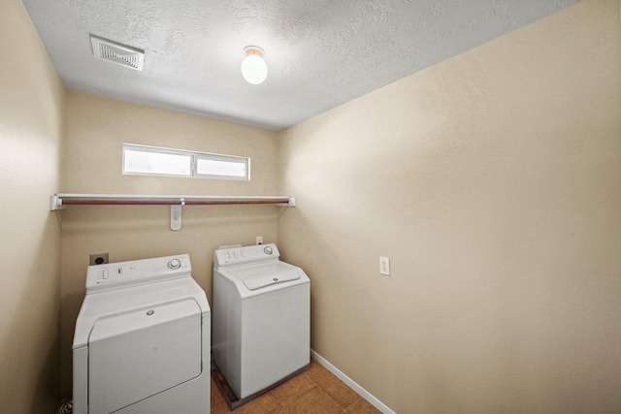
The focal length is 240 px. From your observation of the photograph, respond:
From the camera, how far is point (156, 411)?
54.4 inches

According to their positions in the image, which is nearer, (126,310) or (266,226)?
(126,310)

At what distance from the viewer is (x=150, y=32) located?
46.9 inches

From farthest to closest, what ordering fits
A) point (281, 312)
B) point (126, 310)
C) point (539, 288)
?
point (281, 312), point (126, 310), point (539, 288)

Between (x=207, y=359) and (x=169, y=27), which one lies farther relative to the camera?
(x=207, y=359)

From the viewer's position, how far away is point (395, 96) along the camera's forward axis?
1707 mm

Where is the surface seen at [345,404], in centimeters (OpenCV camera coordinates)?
(27, 151, 183)

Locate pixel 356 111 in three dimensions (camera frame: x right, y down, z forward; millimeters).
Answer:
(379, -791, 1976)

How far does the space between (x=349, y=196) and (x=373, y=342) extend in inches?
46.0

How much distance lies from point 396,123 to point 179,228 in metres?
2.08

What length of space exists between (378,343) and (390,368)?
6.7 inches

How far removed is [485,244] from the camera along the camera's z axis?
4.25 ft

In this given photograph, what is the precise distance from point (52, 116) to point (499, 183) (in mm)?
2595

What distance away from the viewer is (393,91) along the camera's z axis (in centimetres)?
172

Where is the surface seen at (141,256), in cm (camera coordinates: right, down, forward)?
(-146, 43, 207)

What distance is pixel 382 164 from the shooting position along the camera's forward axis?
179 cm

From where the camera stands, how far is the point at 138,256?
2.05 meters

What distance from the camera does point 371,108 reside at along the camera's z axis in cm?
187

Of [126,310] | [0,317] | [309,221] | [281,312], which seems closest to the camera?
[0,317]

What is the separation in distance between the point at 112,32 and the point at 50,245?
52.0 inches

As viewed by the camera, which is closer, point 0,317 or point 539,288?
point 0,317

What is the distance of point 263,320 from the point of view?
1892mm

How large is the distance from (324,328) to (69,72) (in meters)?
2.74
